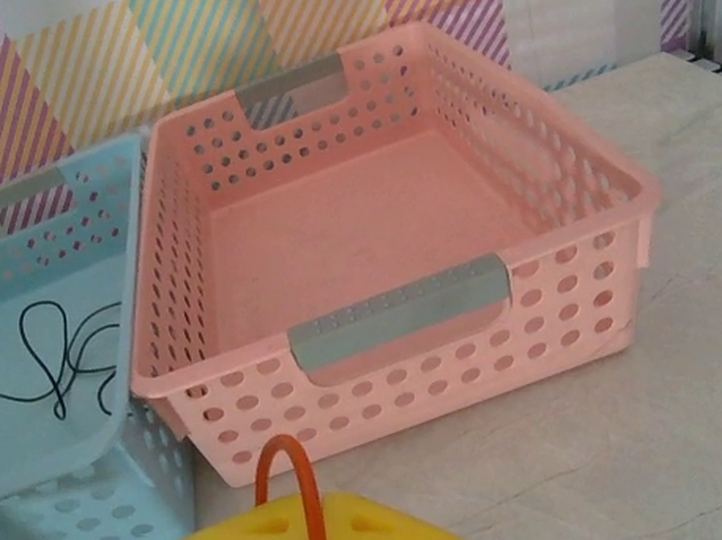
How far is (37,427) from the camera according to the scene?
13.21 inches

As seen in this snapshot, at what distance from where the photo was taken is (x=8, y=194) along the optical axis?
420 millimetres

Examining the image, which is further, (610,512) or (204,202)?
(204,202)

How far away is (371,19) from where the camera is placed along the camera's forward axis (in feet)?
1.554

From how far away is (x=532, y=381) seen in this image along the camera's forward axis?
10.83 inches

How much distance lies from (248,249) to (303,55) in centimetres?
16.1

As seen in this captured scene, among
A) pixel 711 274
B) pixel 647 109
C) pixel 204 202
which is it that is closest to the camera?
pixel 711 274

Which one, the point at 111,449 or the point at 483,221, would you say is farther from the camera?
the point at 483,221

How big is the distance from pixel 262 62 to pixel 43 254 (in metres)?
0.220

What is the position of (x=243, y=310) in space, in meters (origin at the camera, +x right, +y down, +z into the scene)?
(-0.072, 0.025, 0.373)

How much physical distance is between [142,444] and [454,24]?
1.315ft

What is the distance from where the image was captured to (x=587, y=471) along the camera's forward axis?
0.788ft

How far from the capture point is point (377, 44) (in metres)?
0.452

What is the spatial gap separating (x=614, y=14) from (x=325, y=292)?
0.344m

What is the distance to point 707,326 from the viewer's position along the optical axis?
0.922 feet

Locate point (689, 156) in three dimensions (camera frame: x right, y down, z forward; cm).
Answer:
(19.4, -6.7, 38.4)

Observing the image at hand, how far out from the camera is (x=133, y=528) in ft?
0.774

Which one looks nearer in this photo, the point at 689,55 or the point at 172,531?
the point at 172,531

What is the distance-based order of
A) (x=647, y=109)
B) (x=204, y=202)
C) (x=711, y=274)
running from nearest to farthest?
(x=711, y=274) < (x=647, y=109) < (x=204, y=202)

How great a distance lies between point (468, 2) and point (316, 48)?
12.1 centimetres

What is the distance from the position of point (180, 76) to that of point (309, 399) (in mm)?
317

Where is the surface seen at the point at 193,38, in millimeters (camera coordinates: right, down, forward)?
(-124, -170, 452)

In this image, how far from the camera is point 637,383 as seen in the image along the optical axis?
26.6cm
